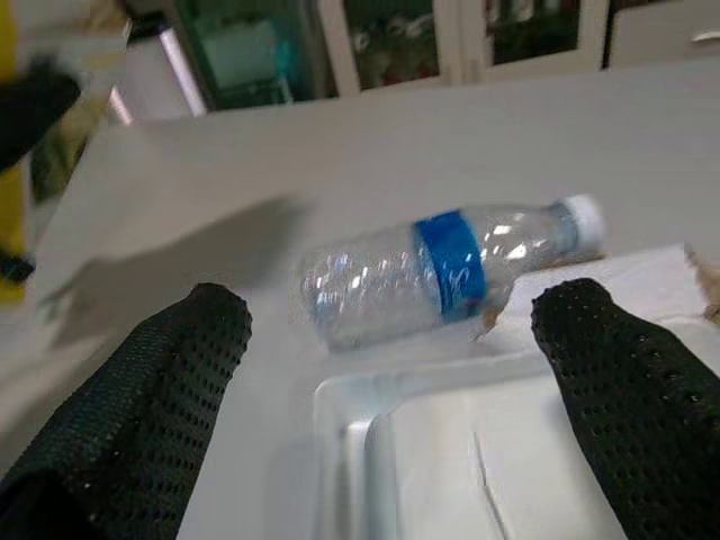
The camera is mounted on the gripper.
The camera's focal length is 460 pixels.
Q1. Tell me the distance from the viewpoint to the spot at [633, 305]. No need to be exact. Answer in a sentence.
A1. The camera is 17 cm from the spot at [633, 305].

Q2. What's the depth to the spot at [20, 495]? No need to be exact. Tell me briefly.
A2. Roughly 5 cm.

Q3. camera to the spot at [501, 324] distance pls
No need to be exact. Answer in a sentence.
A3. Its depth is about 18 cm.

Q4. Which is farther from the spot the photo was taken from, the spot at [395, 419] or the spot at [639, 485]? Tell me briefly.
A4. Looks like the spot at [395, 419].

